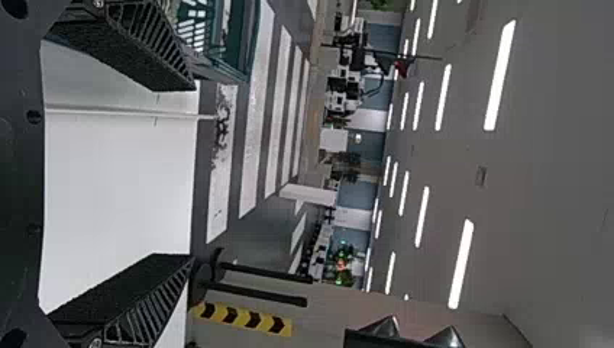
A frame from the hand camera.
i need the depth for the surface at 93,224 About 16.5 inches.
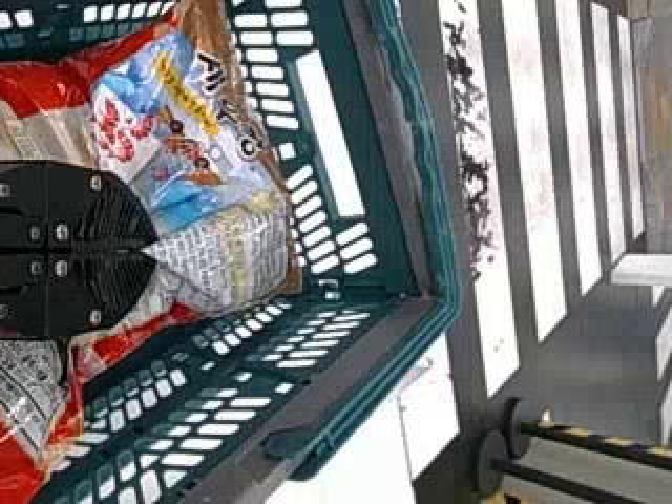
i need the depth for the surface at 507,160 About 101.7 inches.
